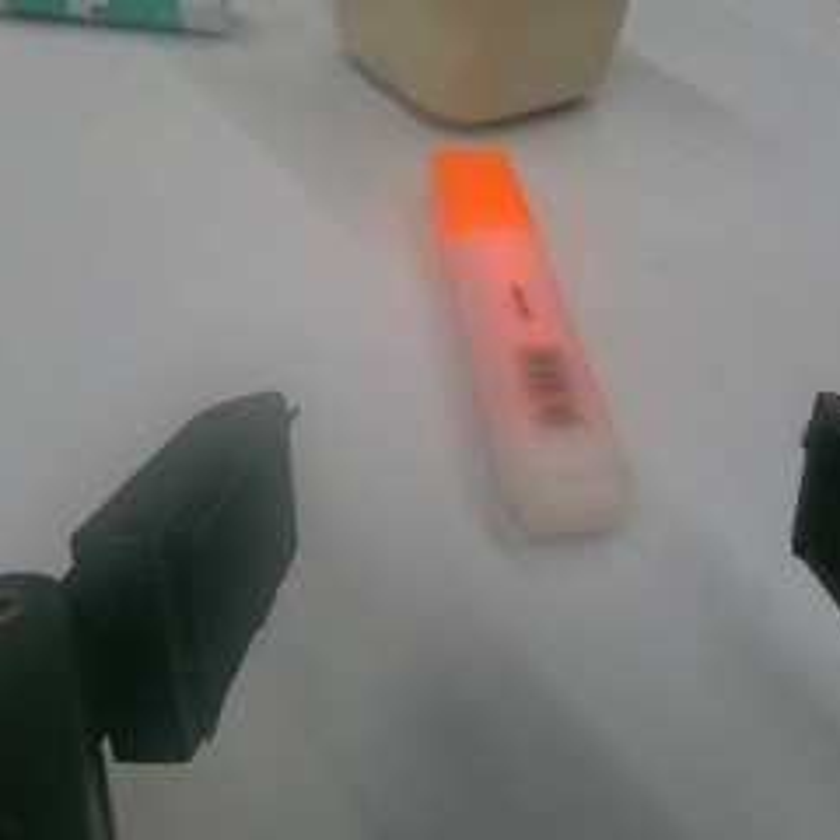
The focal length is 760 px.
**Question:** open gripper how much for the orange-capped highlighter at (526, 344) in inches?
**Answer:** 0.9 in.

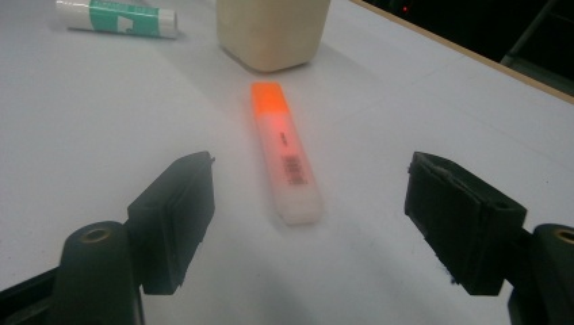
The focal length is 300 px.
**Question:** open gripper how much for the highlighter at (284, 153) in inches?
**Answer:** 0.9 in.

